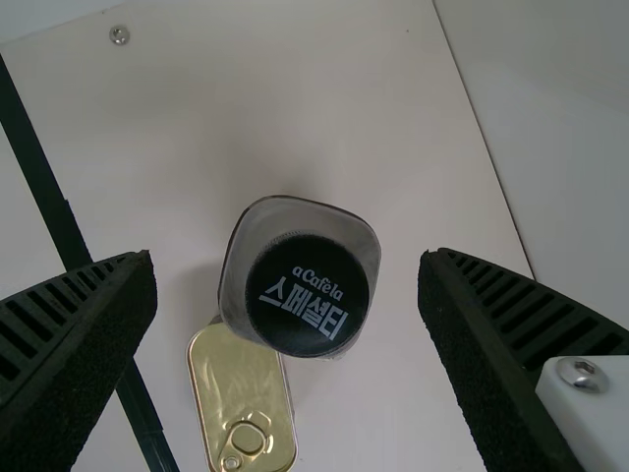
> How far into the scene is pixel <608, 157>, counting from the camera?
7.9 inches.
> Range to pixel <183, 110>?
10.8 inches.
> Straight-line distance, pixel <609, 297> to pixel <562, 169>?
3.3 inches.
